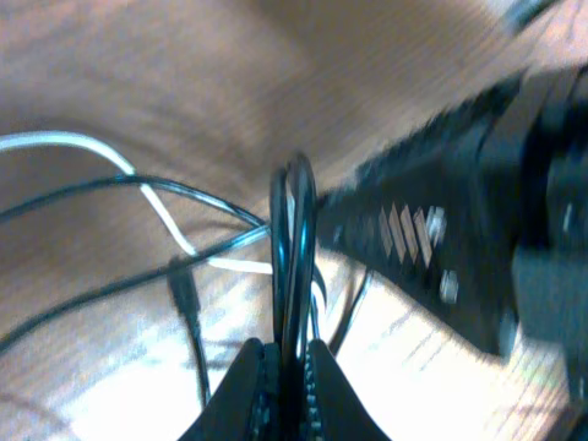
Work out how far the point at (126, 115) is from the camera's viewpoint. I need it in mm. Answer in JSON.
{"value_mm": 206}
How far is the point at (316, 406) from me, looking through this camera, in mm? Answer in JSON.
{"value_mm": 67}
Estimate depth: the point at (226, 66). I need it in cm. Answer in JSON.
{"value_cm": 23.0}
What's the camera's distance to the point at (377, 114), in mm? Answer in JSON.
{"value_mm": 264}
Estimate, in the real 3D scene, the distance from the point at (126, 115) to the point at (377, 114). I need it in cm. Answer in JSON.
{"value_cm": 15.5}
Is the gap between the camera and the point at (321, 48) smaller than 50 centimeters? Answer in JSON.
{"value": true}
